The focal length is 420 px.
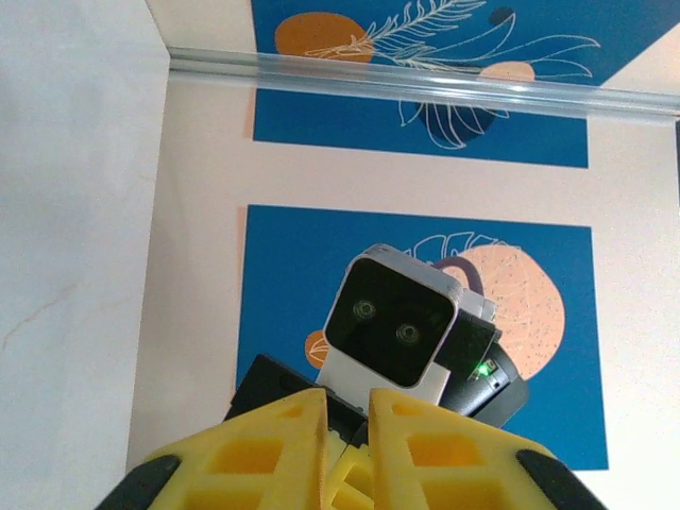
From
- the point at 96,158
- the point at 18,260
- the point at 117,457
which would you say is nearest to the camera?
the point at 18,260

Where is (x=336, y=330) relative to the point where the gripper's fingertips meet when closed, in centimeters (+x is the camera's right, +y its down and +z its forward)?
(-0.3, -0.5, 6.7)

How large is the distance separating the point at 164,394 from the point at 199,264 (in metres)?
0.200

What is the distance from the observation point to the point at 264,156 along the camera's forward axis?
699 millimetres

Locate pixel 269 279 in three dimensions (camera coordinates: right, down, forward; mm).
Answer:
(-114, 43, 666)

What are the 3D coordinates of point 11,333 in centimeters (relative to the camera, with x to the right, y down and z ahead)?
(-24.0, 5.9, 30.1)

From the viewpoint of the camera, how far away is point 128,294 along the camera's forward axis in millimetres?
517

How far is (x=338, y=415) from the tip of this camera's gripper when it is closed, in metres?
0.069

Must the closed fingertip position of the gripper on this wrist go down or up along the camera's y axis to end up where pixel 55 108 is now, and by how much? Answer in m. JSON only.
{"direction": "up", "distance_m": 0.154}

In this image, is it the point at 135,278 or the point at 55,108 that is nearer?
the point at 55,108

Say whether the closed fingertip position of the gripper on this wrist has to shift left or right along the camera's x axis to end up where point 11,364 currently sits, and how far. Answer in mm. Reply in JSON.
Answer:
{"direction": "left", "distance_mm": 243}

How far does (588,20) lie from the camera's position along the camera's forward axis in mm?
606

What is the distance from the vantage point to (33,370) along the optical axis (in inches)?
13.01

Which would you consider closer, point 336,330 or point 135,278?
point 336,330

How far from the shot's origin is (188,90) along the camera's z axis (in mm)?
698

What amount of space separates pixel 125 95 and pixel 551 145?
71.4 cm

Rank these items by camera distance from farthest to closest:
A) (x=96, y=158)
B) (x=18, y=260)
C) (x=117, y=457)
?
1. (x=117, y=457)
2. (x=96, y=158)
3. (x=18, y=260)

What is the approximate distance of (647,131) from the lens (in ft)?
2.683

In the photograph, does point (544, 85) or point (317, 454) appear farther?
point (544, 85)

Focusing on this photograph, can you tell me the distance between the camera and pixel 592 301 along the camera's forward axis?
74.2 cm

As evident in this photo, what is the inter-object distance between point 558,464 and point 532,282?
29.03 inches

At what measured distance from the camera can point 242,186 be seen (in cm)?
68.5

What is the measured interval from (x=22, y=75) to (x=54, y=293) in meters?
0.173

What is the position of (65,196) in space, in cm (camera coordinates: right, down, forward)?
(-24.3, -5.0, 36.5)

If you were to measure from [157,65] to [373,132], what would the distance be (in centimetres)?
35.3

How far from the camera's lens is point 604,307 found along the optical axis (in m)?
0.743

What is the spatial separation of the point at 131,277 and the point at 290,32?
0.432 m
